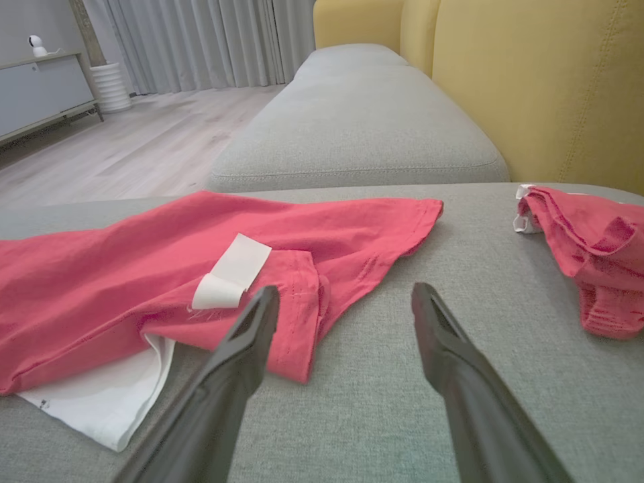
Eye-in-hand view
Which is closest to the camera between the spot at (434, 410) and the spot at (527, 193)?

The spot at (434, 410)

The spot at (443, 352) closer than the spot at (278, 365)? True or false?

True

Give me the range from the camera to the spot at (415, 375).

17.6 cm

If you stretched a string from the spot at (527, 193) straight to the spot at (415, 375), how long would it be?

18.6 cm

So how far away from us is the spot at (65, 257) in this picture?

24.5 cm

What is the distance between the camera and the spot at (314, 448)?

15.1 cm

